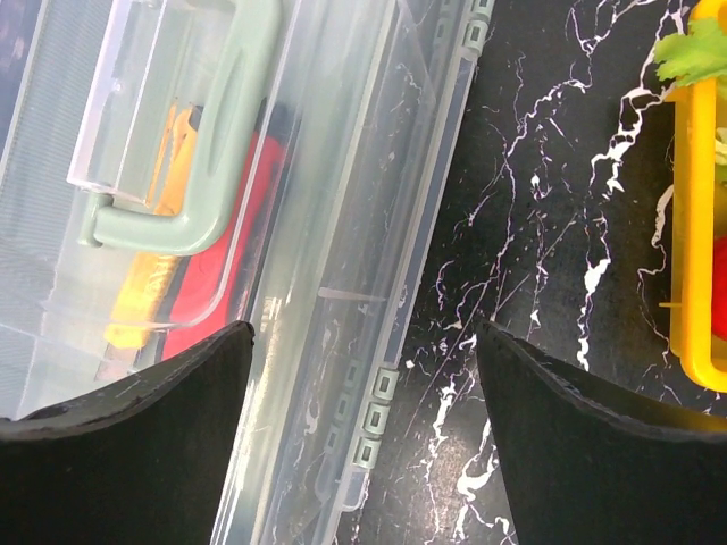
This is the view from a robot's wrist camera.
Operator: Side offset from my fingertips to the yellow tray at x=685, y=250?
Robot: The left-right offset of the yellow tray at x=685, y=250 with respect to the end effector is 19.9 cm to the right.
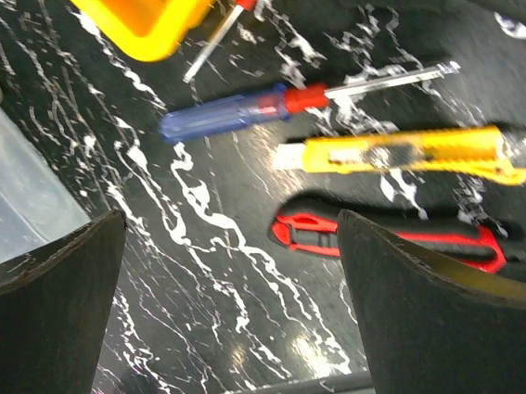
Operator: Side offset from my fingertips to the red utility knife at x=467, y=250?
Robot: The left-right offset of the red utility knife at x=467, y=250 with respect to the end effector is 14.4 cm to the right.
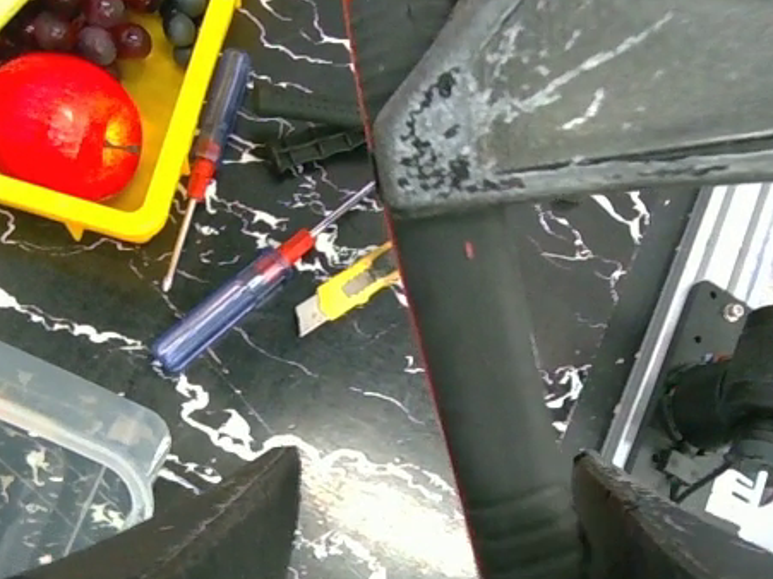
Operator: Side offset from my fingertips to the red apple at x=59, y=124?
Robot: The left-right offset of the red apple at x=59, y=124 with respect to the end effector is 19.4 cm to the left.
